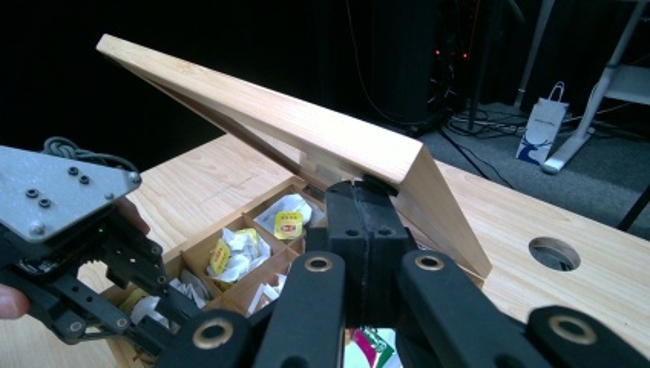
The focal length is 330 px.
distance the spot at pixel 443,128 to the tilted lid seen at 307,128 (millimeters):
1974
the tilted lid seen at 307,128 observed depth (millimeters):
92
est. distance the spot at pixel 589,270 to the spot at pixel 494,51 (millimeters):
1923
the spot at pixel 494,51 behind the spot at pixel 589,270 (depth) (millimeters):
1569
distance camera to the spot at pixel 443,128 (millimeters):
1916
